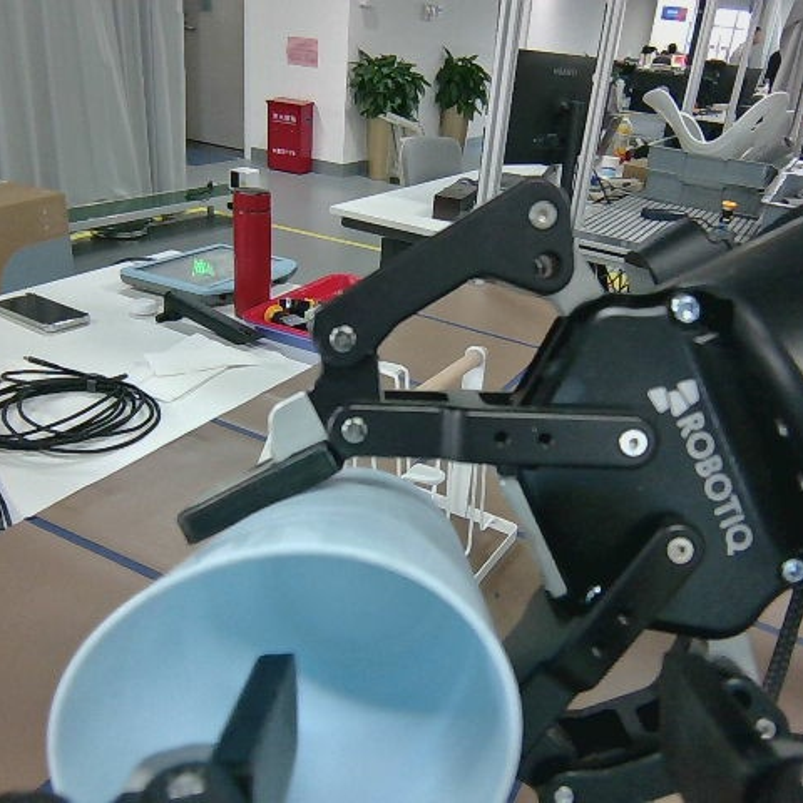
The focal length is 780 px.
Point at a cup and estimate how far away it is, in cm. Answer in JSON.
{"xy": [348, 577], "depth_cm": 19.5}
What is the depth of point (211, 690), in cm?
17.4
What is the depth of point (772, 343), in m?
0.148
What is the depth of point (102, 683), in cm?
14.7
